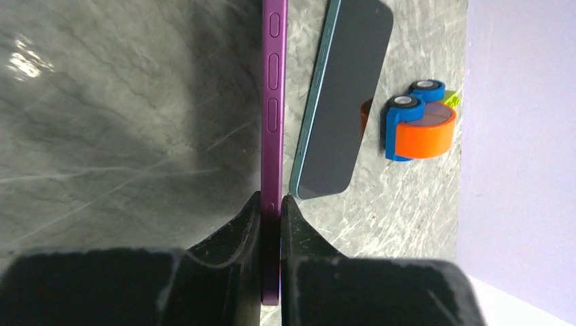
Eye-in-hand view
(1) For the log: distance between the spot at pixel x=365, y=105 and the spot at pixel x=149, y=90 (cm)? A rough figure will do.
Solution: Roughly 16cm
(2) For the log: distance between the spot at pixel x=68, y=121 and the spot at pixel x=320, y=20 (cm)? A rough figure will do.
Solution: Roughly 14cm
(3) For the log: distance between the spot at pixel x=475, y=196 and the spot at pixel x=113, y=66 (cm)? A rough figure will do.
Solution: Roughly 72cm
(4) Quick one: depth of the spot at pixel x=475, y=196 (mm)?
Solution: Roughly 638mm
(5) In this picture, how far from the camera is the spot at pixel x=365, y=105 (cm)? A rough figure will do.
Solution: Roughly 23cm
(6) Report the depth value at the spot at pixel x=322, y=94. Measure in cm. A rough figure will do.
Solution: Roughly 19cm
